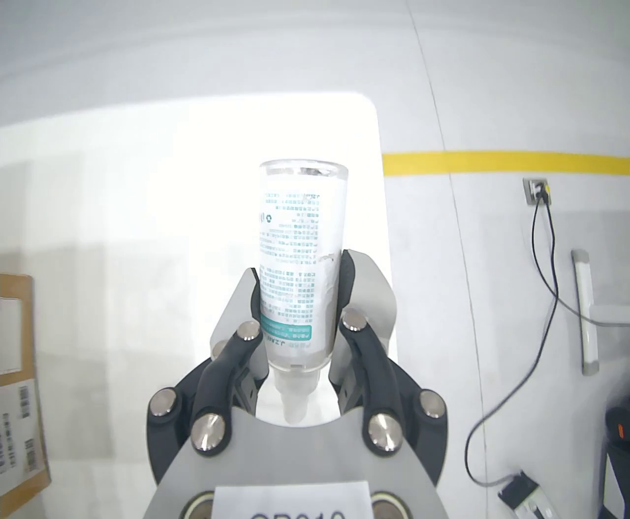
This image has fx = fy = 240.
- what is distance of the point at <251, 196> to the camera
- Maybe 24.4 cm.
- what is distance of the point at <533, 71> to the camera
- Maybe 102.0 cm.
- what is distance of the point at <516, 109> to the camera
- Maybe 97.5 cm.
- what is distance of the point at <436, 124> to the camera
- Maybe 94.1 cm.
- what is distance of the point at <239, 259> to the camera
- Maybe 23.9 cm.
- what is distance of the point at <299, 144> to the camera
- Maybe 24.3 cm.
